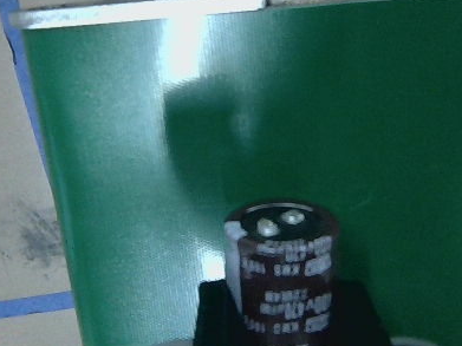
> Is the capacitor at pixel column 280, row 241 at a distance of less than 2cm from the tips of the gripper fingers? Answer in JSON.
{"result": false}
